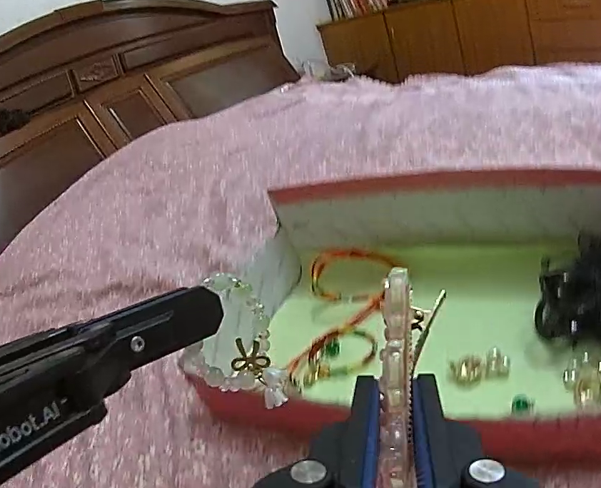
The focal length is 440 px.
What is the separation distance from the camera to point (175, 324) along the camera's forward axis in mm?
146

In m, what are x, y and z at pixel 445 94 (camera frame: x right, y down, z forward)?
(0.342, -0.376, 0.998)

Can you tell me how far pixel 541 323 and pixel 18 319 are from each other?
24.52 inches

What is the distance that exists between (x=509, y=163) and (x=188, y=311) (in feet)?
1.388

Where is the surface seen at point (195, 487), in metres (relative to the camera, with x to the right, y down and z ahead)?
(-0.071, 0.145, 0.234)

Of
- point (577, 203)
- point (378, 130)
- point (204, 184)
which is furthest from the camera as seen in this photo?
point (204, 184)

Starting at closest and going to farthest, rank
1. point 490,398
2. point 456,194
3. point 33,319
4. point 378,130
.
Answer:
point 490,398
point 456,194
point 33,319
point 378,130

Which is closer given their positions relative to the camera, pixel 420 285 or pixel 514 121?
pixel 420 285

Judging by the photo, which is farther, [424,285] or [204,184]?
[204,184]

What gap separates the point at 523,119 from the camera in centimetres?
51.9

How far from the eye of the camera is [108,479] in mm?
253

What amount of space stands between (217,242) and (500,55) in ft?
6.479

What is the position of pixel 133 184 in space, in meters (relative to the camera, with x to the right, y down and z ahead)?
(-0.317, -0.113, 0.779)

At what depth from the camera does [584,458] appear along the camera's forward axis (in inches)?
6.05

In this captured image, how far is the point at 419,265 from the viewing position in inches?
12.81

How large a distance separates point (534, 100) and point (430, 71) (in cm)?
151.2

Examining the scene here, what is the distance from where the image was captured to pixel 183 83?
1403mm

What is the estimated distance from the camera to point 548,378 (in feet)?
0.684

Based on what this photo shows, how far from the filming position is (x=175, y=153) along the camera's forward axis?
33.13 inches

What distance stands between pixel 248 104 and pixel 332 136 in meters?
0.538

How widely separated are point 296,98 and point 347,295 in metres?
0.992

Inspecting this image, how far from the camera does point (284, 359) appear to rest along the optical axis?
0.306 meters

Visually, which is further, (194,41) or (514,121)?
(194,41)
